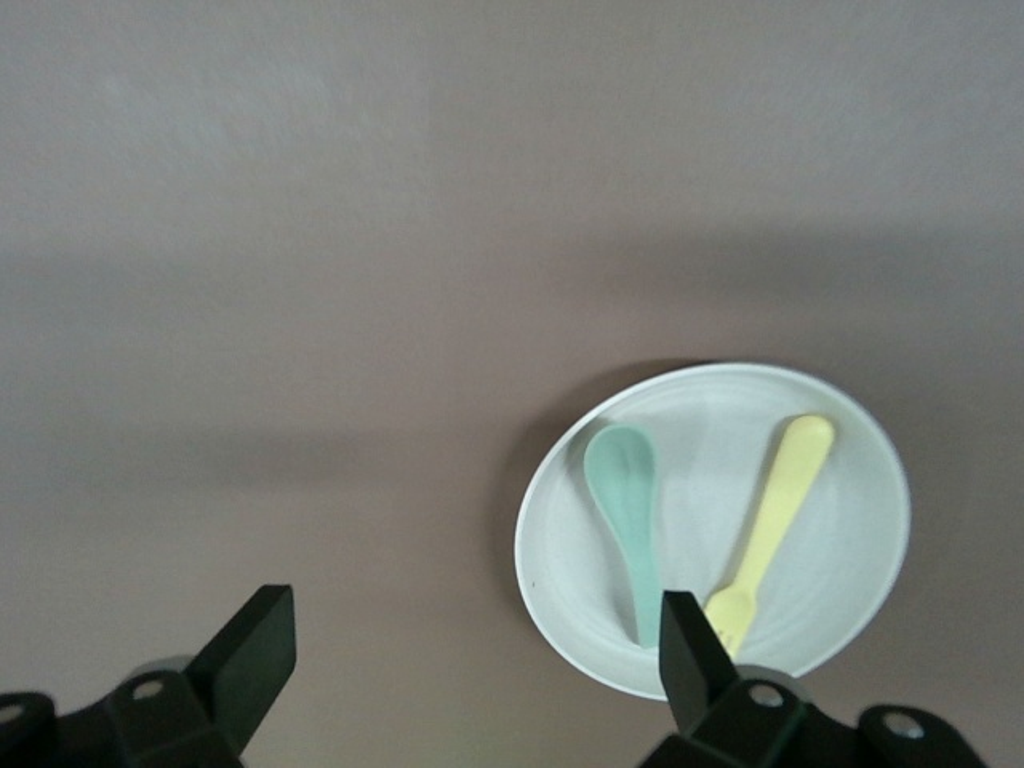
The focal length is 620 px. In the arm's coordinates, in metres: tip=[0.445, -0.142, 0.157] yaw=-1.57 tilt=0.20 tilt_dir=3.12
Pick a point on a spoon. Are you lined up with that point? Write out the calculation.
Spoon: pixel (620, 471)
Where the gripper would land: (497, 422)
Gap right in the picture ≈ 0.061 m
Gap up in the picture ≈ -0.023 m
Picture right, in the arm's axes = (cos(yaw), sin(yaw)) = (cos(-1.57), sin(-1.57)) = (0.001, -1.000)
Picture up, in the arm's axes = (-sin(yaw), cos(yaw)) = (1.000, 0.001)
Move = gap right × picture right + gap up × picture up = 0.061 × (0.001, -1.000) + (-0.023) × (1.000, 0.001) = (-0.023, -0.061) m
Target = tip + move = (0.445, -0.142) + (-0.023, -0.061) = (0.422, -0.203) m
Distance to move = √((-0.023)² + (-0.061)²) = 0.065 m
Lined up (within 0.02 m)? 0.065 ≥ 0.02, so no
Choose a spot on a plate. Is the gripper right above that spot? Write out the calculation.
Plate: pixel (712, 416)
Where the gripper would land: (497, 422)
Gap right in the picture ≈ 0.109 m
Gap up in the picture ≈ 0.001 m
Picture right, in the arm's axes = (cos(yaw), sin(yaw)) = (cos(-1.57), sin(-1.57)) = (0.001, -1.000)
Picture up, in the arm's axes = (-sin(yaw), cos(yaw)) = (1.000, 0.001)
Move = gap right × picture right + gap up × picture up = 0.109 × (0.001, -1.000) + 0.001 × (1.000, 0.001) = (0.001, -0.109) m
Target = tip + move = (0.445, -0.142) + (0.001, -0.109) = (0.446, -0.251) m
Distance to move = √(0.001² + (-0.109)²) = 0.109 m
Lined up (within 0.02 m)? 0.109 ≥ 0.02, so no
